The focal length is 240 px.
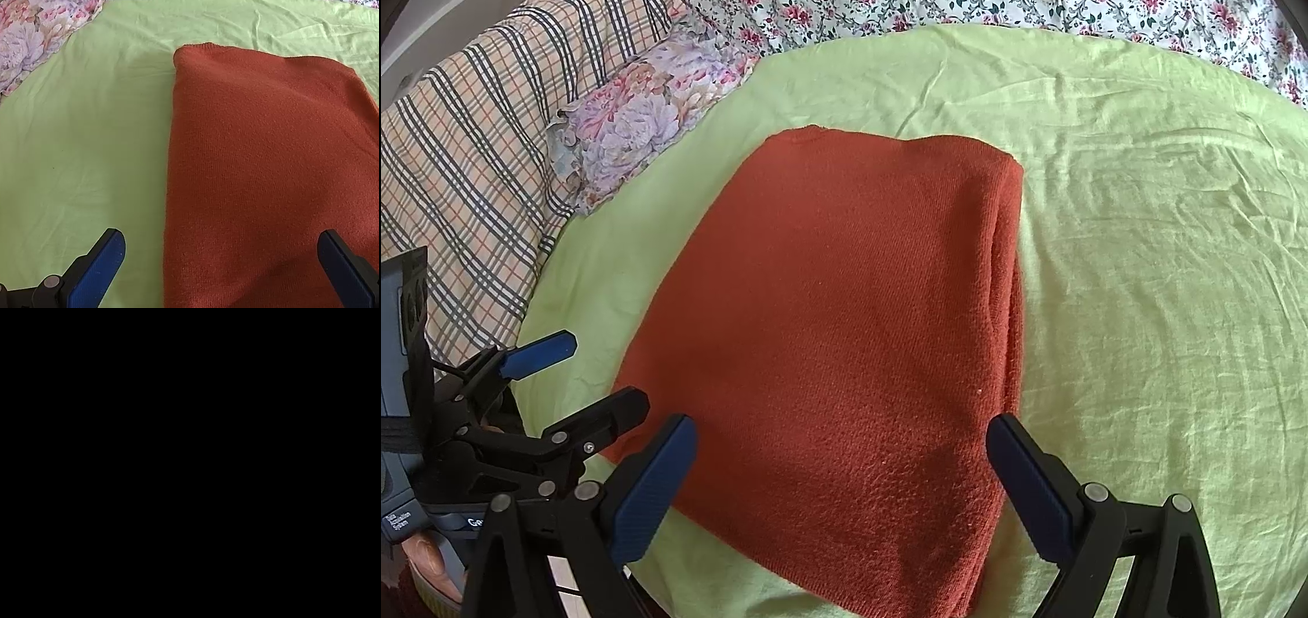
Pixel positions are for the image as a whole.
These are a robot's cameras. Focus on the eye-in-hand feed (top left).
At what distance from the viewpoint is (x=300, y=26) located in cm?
39.3

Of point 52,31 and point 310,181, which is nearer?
point 310,181

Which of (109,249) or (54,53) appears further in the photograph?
(54,53)

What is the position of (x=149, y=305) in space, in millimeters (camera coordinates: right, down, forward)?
(-35, 115, 154)

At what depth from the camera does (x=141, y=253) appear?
7.26 inches

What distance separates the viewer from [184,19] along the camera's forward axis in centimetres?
43.7

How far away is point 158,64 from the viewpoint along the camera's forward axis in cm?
36.3

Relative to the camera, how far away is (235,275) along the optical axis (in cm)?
14.4

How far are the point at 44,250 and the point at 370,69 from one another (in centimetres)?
53.5

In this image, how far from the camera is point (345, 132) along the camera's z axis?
19.1 centimetres

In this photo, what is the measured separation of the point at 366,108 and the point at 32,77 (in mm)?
602

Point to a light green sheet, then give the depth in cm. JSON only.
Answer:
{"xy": [45, 173], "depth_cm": 26.5}

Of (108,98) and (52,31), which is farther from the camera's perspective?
(52,31)

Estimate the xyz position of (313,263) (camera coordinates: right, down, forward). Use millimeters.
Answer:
(86, 78, 139)

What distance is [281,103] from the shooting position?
0.220m

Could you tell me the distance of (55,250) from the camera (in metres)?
0.194

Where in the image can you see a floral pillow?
(6, 50)

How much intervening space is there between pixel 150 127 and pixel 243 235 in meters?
0.175

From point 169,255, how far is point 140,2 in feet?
1.900
